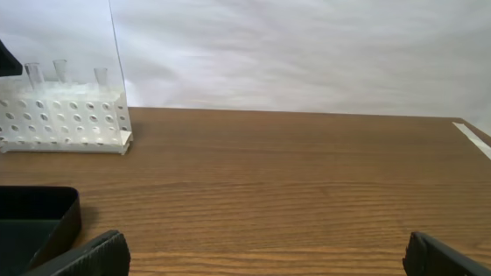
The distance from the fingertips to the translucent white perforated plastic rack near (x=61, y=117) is 44cm.
